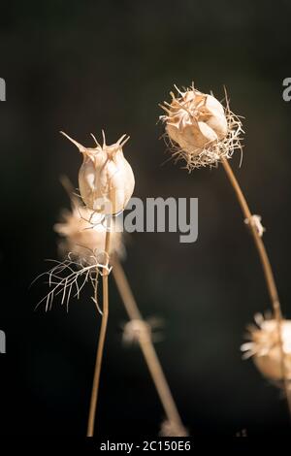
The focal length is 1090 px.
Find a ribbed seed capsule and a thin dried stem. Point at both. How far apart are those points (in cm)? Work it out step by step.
Ribbed seed capsule: pixel (105, 177), depth ≈ 35.7 cm
Thin dried stem: pixel (101, 339), depth ≈ 34.8 cm
Offset in the image plane ≈ 5.2 cm
Depth offset = 35.7 − 34.8 = 0.9 cm
Straight-line distance = √(offset in the image plane² + depth offset²) = √(5.2² + 0.9²) = 5.3 cm
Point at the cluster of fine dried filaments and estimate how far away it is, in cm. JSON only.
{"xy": [209, 147], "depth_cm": 37.5}
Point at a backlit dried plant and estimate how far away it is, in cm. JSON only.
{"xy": [87, 257], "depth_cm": 42.5}
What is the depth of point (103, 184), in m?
0.357
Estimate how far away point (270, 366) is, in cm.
37.1
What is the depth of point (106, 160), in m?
0.358
